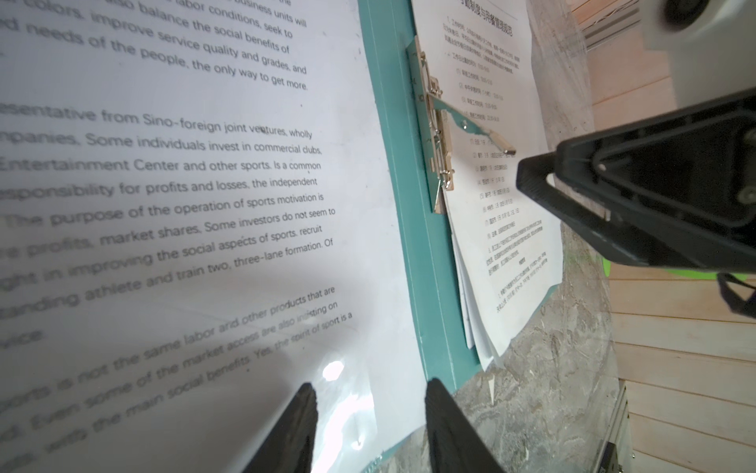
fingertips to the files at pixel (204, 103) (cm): 11.1
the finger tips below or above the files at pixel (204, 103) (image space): below
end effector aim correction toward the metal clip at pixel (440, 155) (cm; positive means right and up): [4.7, 5.9]
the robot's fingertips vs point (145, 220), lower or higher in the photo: lower
